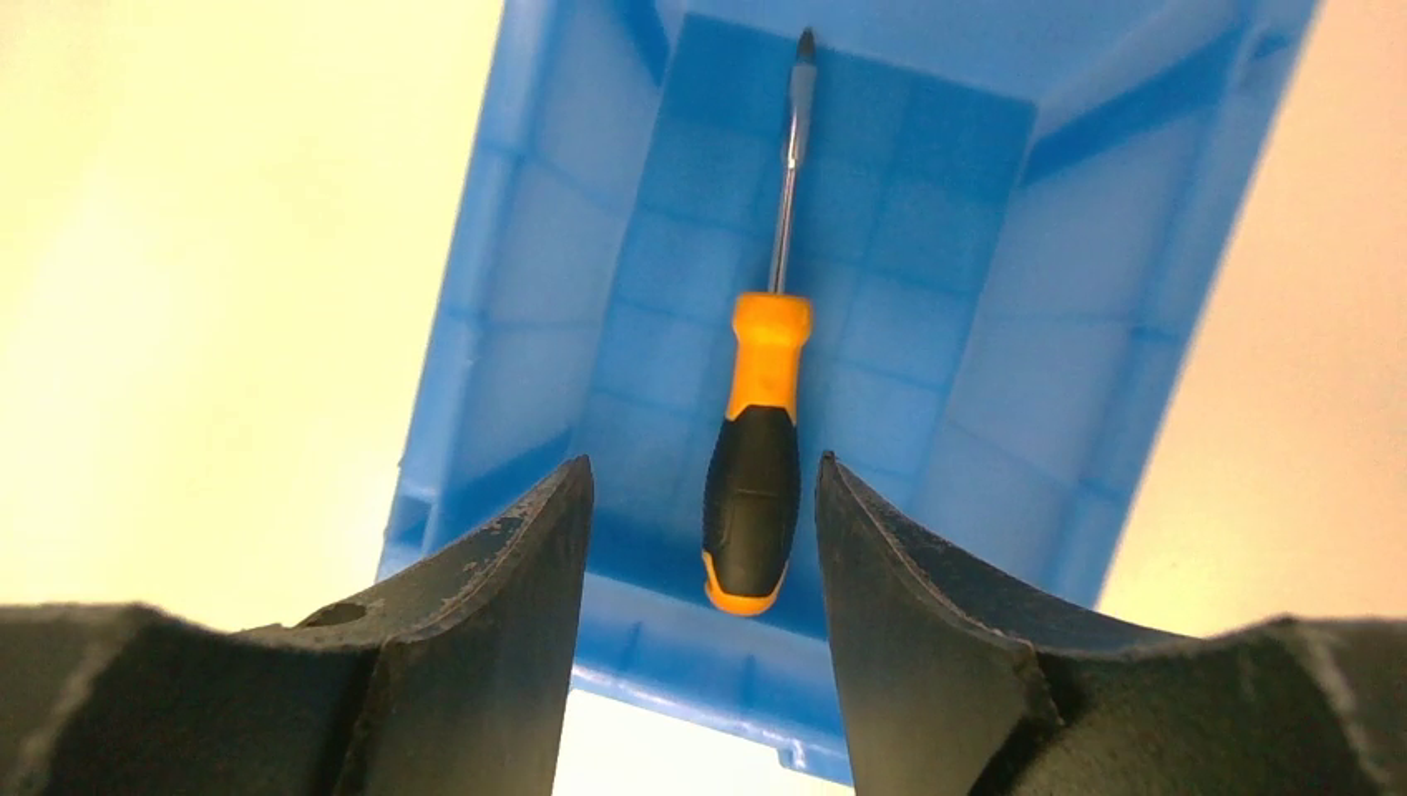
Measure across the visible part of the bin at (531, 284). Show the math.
Real span ≈ 14.9 cm
Edges: (450, 250), (1166, 411)
Apparent span = sqrt((1166 - 450)^2 + (411 - 250)^2) = 734 px
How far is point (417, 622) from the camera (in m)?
0.070
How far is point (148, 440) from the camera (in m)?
0.279
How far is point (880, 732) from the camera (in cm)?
9.4
